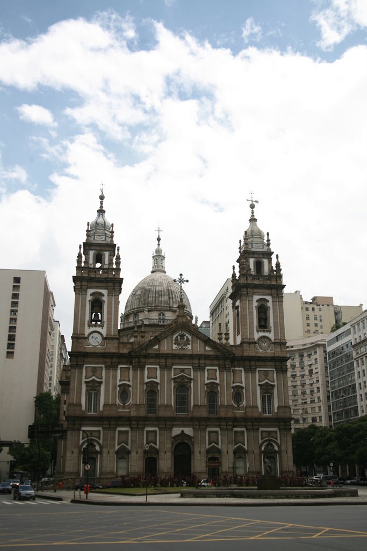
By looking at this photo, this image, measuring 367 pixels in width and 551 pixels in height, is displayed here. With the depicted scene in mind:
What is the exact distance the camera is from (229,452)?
55.3 meters

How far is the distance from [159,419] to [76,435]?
25.1 feet

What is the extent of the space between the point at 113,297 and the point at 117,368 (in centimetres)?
715

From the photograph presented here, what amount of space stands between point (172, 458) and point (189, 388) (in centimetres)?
659

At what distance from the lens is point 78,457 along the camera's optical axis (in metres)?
53.4

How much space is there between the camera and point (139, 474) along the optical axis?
52812mm

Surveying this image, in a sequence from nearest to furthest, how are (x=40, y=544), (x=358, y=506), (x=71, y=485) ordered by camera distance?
(x=40, y=544) < (x=358, y=506) < (x=71, y=485)

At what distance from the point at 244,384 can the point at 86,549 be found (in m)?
45.5

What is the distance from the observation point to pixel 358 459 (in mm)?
59438

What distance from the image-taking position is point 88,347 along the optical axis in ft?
188

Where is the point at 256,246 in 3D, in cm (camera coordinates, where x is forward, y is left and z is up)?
(6512, -791, 317)

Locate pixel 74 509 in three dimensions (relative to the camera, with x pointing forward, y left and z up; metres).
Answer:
(28.12, 5.10, -10.92)

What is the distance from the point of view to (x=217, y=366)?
58062 millimetres

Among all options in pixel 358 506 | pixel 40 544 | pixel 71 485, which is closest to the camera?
pixel 40 544

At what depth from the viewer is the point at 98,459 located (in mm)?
53719

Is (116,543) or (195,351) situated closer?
(116,543)

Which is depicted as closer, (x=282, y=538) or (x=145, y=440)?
(x=282, y=538)

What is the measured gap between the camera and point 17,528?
18.7 meters

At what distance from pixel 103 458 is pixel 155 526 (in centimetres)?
3647

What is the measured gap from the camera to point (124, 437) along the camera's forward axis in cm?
5472

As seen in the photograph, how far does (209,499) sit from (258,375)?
84.8 ft

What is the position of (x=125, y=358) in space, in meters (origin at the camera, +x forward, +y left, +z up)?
(57.06, 5.51, -7.88)

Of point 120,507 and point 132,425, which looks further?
point 132,425
